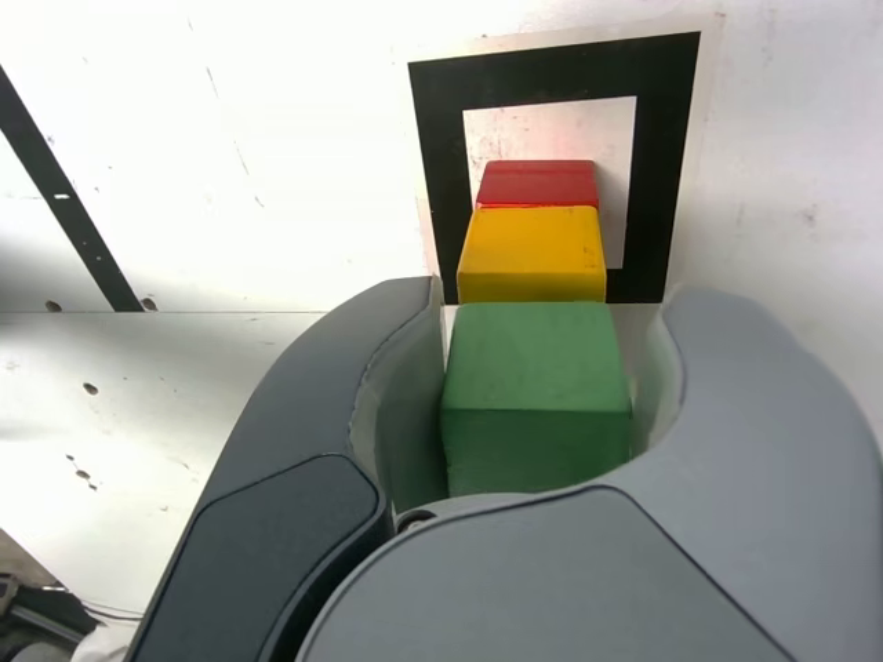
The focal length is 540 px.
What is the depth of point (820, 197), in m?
0.20
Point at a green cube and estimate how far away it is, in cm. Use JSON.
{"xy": [534, 400], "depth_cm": 11.0}
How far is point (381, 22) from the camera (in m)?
0.18
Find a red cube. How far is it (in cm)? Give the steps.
Pixel: (511, 182)
Opposite edges: (482, 183), (595, 184)
Size in the image = sqrt((595 - 482)^2 + (184 - 183)^2) = 113 px
Physical size ≈ 3.9 cm
Depth = focal length * physical size / size in the image = 540 * 3.9 / 113 = 18.6 cm
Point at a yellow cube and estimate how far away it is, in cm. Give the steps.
Pixel: (534, 254)
Opposite edges: (460, 255), (601, 252)
Size in the image = sqrt((601 - 460)^2 + (255 - 252)^2) = 141 px
Physical size ≈ 3.9 cm
Depth = focal length * physical size / size in the image = 540 * 3.9 / 141 = 14.9 cm
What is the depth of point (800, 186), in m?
0.19
